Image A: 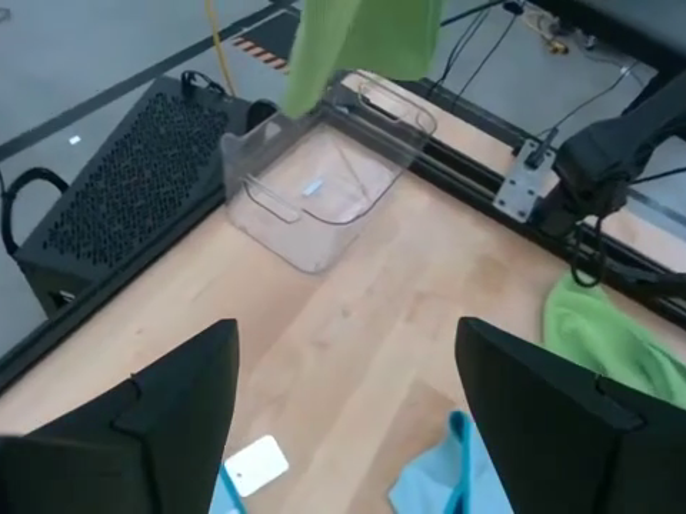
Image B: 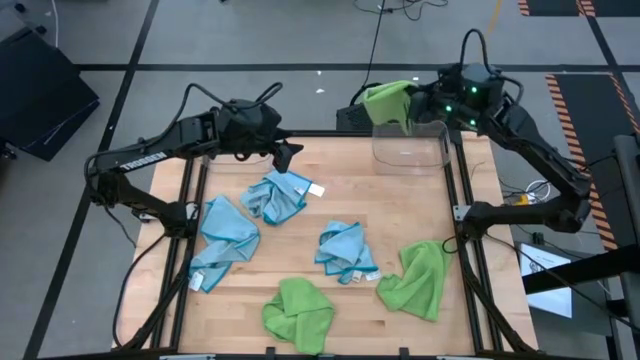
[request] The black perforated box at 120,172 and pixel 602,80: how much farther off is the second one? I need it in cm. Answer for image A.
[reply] 204.6
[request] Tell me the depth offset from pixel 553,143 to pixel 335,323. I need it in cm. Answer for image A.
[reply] -193.5
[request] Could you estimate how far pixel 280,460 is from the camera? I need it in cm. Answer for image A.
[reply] 40.8
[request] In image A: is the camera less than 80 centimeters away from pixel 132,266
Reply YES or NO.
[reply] YES
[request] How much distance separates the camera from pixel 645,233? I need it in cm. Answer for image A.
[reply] 72.8
